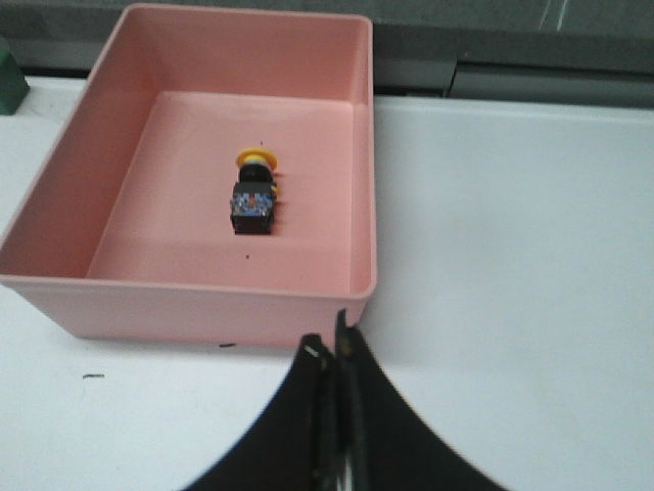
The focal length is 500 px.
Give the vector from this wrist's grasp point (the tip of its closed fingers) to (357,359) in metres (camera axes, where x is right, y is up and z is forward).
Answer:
(0.003, 0.008, -0.020)

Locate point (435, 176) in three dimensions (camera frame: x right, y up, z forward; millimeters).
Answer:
(112, 57, 503)

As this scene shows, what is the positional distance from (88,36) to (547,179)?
491mm

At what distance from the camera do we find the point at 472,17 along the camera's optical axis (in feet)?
1.679

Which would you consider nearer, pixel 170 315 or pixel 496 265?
pixel 170 315

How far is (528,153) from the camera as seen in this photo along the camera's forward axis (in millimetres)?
528

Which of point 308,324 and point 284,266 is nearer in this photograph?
point 308,324

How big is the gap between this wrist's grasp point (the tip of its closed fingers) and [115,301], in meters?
0.248

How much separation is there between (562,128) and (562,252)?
0.561 ft

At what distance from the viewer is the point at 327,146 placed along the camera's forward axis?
52.1cm

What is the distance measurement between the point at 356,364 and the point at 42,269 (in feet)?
1.102

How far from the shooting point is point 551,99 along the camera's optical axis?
57.6cm

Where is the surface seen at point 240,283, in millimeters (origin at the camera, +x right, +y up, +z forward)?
(-69, -42, 421)

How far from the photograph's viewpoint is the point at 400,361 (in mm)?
387

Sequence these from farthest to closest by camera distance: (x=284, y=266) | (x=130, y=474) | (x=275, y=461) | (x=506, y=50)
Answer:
(x=506, y=50) > (x=284, y=266) > (x=130, y=474) > (x=275, y=461)

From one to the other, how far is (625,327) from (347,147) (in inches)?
11.66

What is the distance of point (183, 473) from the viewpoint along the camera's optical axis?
1.107ft

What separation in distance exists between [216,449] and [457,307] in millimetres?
216

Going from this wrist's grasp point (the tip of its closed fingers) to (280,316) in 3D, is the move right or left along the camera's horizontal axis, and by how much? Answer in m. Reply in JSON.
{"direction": "left", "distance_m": 0.032}

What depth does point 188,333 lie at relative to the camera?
1.220 ft

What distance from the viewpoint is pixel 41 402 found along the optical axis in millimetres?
361

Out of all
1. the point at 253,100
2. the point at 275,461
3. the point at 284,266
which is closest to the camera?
the point at 275,461

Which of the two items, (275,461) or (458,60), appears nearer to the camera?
(275,461)

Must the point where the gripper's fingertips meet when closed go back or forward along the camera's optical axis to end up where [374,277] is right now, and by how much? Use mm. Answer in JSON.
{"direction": "forward", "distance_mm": 192}

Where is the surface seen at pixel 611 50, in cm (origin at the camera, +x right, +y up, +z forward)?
(29.0, 18.4, 51.2)

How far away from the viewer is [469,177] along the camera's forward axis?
1.655 feet

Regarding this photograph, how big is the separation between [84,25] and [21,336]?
314 millimetres
